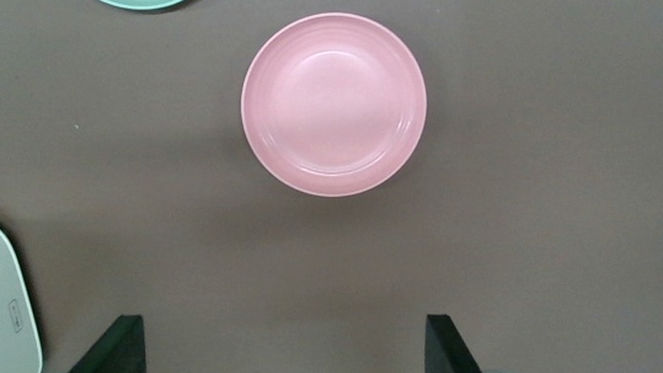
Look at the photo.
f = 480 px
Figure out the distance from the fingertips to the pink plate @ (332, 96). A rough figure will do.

38cm

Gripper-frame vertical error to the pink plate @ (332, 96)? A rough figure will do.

8cm up

